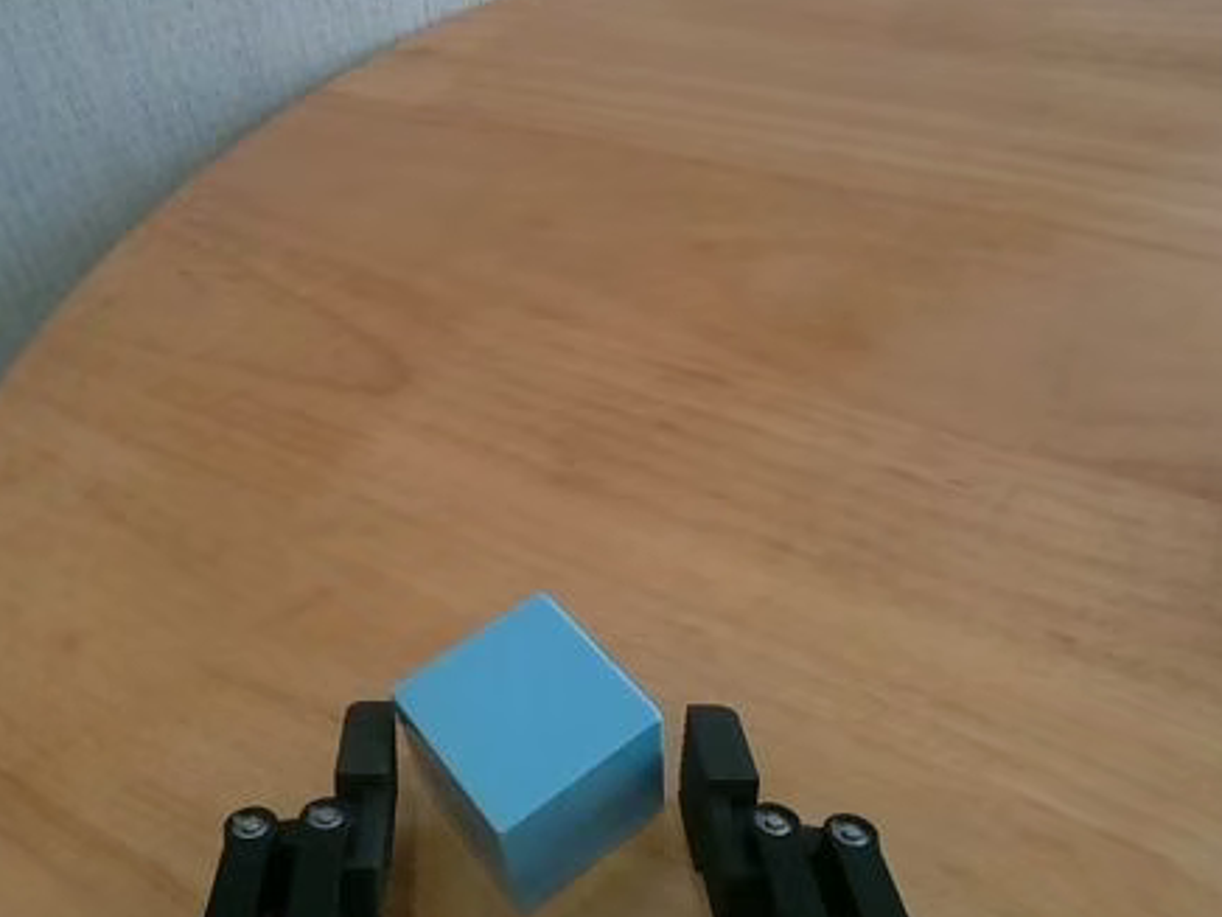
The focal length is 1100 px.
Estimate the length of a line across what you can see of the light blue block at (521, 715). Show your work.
Actual size ≈ 4.0 cm
Opposite edges: (468, 641), (616, 846)
Size in pixels = √((616 − 468)² + (846 − 641)²) = 253 px
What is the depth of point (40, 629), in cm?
22.4
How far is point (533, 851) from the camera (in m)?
0.157
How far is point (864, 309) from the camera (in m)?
0.256
